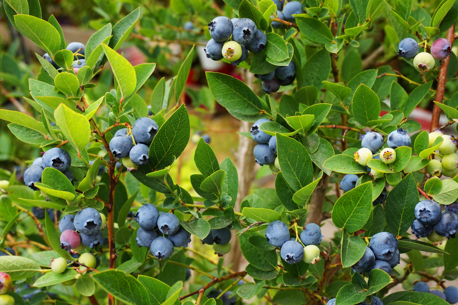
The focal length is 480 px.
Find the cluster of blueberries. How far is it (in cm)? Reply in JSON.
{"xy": [293, 246], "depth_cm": 29.2}
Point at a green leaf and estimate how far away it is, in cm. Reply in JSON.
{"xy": [170, 139], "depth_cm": 30.2}
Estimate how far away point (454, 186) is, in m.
0.294
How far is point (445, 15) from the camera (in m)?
0.340
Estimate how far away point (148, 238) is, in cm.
31.5
